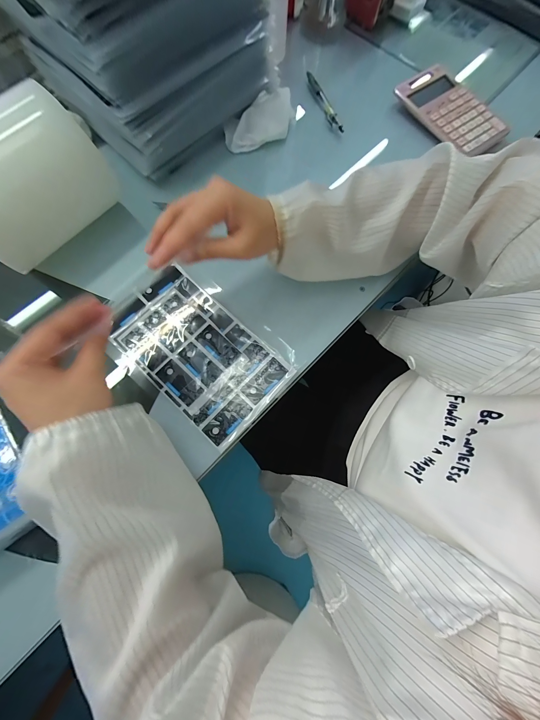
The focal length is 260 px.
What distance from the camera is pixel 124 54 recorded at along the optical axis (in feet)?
0.950

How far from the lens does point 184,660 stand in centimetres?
19.2

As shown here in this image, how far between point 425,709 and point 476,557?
0.252ft

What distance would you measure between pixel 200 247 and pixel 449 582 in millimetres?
303

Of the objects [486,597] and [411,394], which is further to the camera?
[411,394]

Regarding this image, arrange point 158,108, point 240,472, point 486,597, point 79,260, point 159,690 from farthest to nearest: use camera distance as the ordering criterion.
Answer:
point 240,472, point 79,260, point 158,108, point 159,690, point 486,597

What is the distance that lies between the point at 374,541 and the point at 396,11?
869 millimetres

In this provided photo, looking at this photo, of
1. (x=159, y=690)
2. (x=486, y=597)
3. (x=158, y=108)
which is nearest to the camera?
(x=486, y=597)

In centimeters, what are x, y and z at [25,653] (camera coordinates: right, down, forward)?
(-24.4, 29.3, 26.4)

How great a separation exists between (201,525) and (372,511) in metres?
0.158

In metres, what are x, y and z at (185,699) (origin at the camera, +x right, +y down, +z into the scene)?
(-0.055, 0.221, 0.172)

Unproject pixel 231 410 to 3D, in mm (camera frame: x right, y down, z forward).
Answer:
(-47, 61, 319)

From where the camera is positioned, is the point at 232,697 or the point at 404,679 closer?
the point at 404,679

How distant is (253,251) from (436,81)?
505 millimetres

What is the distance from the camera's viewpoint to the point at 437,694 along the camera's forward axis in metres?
0.133

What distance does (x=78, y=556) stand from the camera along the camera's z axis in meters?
0.182

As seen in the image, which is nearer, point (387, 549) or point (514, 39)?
point (387, 549)

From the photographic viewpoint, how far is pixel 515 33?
0.492 meters

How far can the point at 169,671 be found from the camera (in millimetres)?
184

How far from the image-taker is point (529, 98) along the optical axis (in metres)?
0.497

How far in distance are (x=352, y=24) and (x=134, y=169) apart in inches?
20.30

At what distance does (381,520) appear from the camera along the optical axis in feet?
0.707

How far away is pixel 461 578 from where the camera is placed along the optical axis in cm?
15.4
